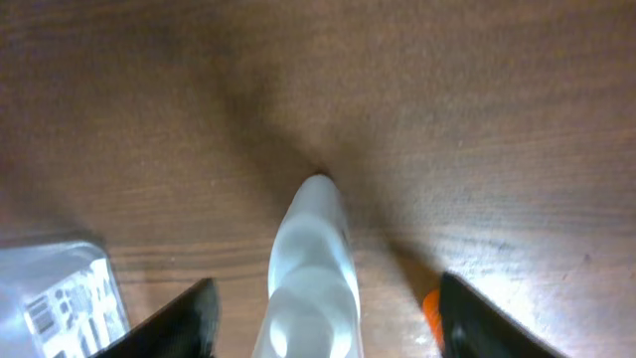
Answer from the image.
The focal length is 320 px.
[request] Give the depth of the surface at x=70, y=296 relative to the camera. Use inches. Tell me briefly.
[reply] The surface at x=70, y=296 lies at roughly 7.4in from the camera.
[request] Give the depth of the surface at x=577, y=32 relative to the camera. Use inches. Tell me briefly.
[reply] The surface at x=577, y=32 lies at roughly 7.0in from the camera.
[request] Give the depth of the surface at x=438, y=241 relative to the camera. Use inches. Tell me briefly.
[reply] The surface at x=438, y=241 lies at roughly 8.1in from the camera.
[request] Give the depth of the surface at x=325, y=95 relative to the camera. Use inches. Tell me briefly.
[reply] The surface at x=325, y=95 lies at roughly 7.6in from the camera.
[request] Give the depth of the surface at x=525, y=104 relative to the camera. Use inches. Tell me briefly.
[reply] The surface at x=525, y=104 lies at roughly 7.4in from the camera.
